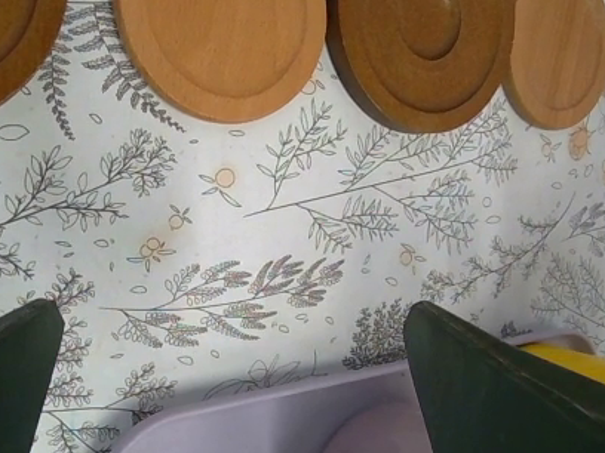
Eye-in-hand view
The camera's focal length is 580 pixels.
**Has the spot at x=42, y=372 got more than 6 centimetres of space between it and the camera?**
yes

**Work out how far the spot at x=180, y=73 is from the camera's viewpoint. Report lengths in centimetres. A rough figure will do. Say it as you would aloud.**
twenty-two centimetres

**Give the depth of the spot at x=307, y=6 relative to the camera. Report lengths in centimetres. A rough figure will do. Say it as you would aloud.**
twenty-four centimetres

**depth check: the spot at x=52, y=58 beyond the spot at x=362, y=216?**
no

